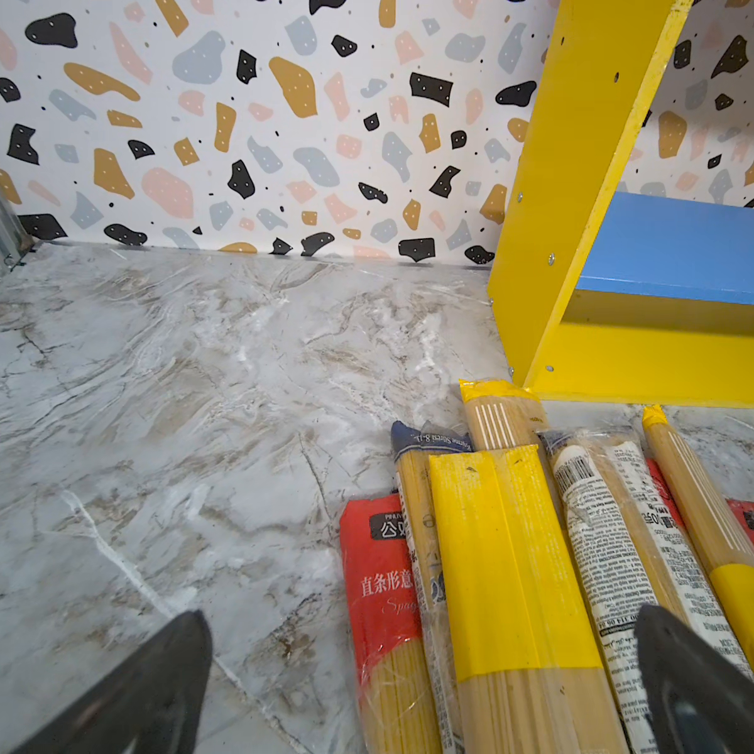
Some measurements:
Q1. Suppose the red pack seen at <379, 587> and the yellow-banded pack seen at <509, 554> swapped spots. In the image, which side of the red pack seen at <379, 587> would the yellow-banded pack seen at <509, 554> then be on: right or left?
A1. left

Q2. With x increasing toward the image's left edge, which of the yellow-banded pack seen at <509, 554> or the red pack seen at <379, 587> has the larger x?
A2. the red pack

